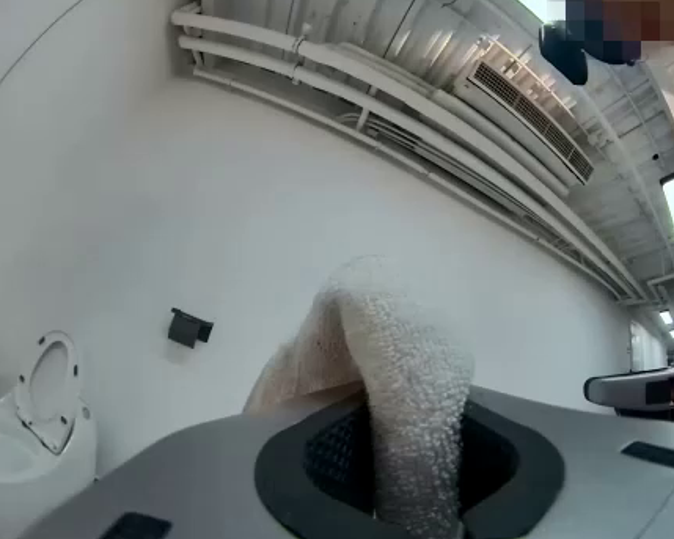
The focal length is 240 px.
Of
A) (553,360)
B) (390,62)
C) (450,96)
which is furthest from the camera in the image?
(553,360)

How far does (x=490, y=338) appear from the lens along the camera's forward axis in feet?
4.916

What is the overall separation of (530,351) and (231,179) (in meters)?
2.637

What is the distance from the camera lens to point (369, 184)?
1642 mm

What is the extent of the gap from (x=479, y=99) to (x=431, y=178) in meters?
0.695

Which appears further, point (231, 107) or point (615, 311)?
point (615, 311)

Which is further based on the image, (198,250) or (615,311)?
(615,311)

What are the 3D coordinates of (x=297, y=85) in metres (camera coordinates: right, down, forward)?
(-0.422, -1.586, 1.802)

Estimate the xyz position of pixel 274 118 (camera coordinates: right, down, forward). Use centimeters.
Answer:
(-51.5, -110.9, 162.6)

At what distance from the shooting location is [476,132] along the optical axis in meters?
1.251

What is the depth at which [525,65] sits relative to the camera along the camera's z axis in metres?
0.960

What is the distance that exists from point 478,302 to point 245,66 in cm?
285.0

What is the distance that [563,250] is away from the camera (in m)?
1.841

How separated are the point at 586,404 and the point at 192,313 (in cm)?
373.8

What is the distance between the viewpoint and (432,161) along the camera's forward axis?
67.13 inches

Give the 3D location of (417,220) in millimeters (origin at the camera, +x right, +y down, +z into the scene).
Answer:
(580, -365, 1646)

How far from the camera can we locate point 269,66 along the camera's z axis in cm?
133.0

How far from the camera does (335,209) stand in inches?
60.00

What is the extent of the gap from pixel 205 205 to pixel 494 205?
7.366 feet

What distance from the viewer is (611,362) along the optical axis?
5.885 feet

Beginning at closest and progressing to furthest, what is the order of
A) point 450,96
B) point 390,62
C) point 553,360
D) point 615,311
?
point 450,96 → point 390,62 → point 553,360 → point 615,311

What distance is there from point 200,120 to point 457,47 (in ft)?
6.133

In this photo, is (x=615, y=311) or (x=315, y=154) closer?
(x=315, y=154)
